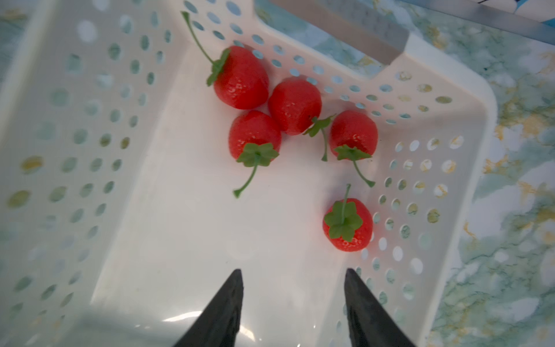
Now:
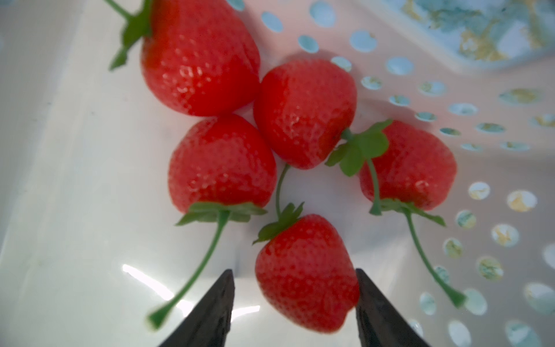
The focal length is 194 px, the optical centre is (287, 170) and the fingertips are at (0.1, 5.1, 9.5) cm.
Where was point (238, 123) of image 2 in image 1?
[260, 112]
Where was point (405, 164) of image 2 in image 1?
[348, 128]
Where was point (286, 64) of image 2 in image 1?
[283, 82]
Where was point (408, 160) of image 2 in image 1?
[349, 126]
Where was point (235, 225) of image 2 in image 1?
[261, 168]
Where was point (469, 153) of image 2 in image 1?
[391, 125]
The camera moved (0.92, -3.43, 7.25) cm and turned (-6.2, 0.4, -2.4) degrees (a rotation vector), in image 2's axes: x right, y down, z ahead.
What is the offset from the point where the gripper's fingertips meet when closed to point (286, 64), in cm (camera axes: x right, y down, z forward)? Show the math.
Match in image 1: (283, 82)
Lens distortion: small
Corrected for the turn = (283, 82) rotated by (6.2, -0.4, 2.4) degrees = (286, 55)
Parallax in y = 55 - 64 = -9 px, too small to triangulate
Depth ~ 7.5 cm
Right of the camera ~ -0.1 cm
Down from the camera ~ -3.8 cm
From the fingertips = (right, down, depth) - fingertips = (-0.1, -3.8, 7.5) - (0.1, 5.1, 9.5) = (-0.2, -8.9, -2.0) cm
Is that point where the fingertips would close? no
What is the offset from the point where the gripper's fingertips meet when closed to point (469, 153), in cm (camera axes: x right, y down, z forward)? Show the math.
Match in image 1: (391, 125)
Lens distortion: small
Corrected for the turn = (391, 125) rotated by (6.2, -0.4, 2.4) degrees = (395, 107)
Parallax in x = 395 - 469 = -74 px
Pixels from centre = 395 - 287 = 108 px
Depth = (focal length * move right - pixels from centre * move ahead) / parallax = (194 * 0.92 - 108 * 7.25) / (-74) = (178.48 - 783) / (-74) = -604.52 / (-74) = 8.2 cm
Right of the camera = (x - centre x) * depth / focal length = (469 - 287) * 8.2 / 194 = 7.7 cm
Down from the camera = (y - centre y) * depth / focal length = (153 - 170) * 8.2 / 194 = -0.7 cm
From the fingertips = (right, down, depth) - fingertips = (7.7, -0.7, 8.2) - (0.1, 5.1, 9.5) = (7.6, -5.8, -1.3) cm
Is that point where the fingertips would close? no
